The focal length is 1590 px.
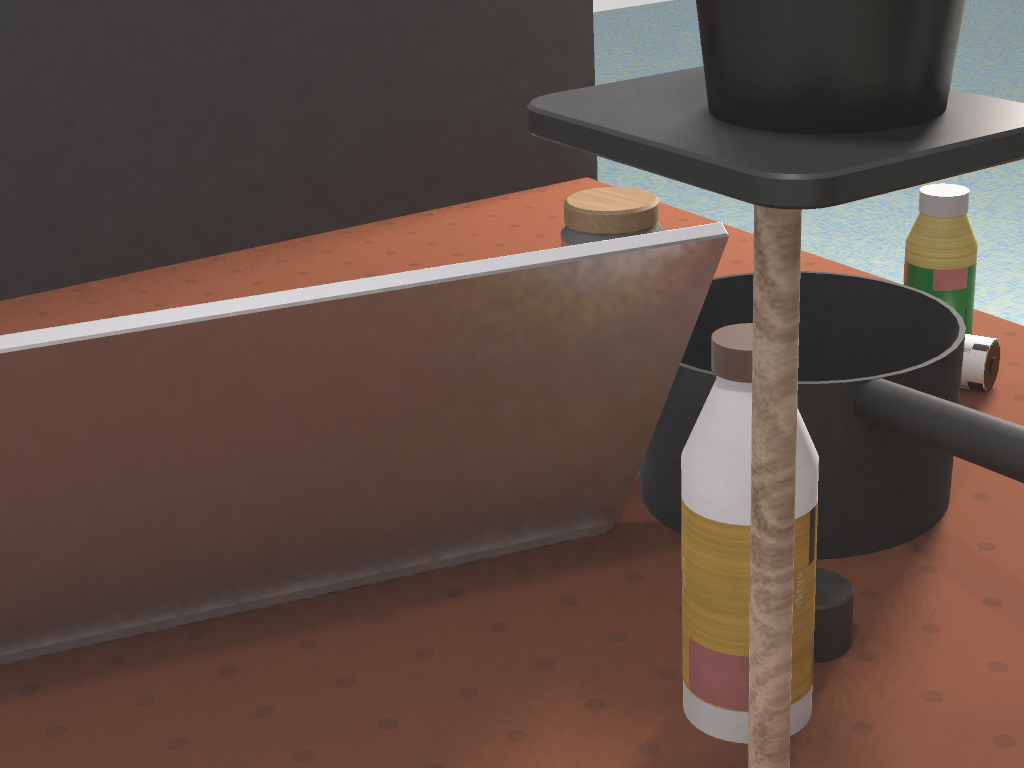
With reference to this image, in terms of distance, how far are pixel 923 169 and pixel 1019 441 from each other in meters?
0.297

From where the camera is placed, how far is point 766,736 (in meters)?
0.472

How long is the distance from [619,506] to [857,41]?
462 mm

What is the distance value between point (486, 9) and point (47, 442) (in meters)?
0.856

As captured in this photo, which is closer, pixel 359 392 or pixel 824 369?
pixel 359 392

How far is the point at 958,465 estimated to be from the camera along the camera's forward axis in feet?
2.874

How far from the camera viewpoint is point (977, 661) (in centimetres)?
69.4

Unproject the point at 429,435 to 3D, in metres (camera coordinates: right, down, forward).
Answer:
(-0.036, 0.022, 0.693)

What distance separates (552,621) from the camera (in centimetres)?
74.2

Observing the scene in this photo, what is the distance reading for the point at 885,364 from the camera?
892 mm

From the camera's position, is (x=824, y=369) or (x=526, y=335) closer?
(x=526, y=335)

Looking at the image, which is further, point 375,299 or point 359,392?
point 359,392

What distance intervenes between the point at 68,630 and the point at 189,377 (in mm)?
186

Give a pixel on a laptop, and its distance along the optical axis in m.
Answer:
(330, 434), 0.667 m

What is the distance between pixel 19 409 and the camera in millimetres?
586

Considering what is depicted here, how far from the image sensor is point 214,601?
74.8 centimetres

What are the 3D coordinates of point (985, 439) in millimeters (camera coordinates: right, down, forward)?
(193, 23, 647)

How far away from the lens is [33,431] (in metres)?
0.599
